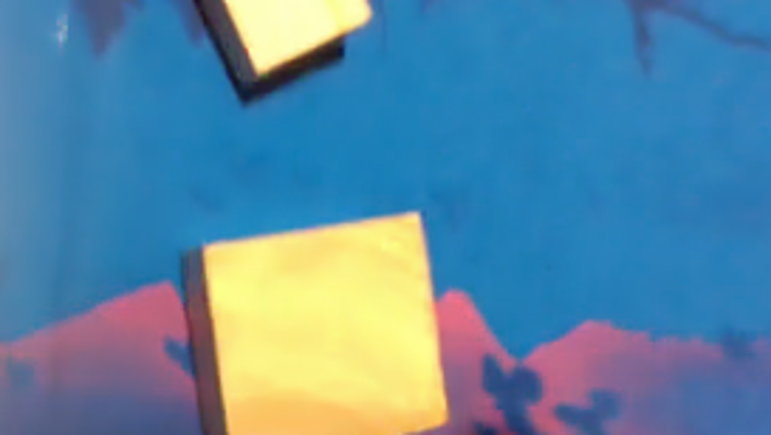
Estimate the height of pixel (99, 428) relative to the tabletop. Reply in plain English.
Its height is 0.0 centimeters.

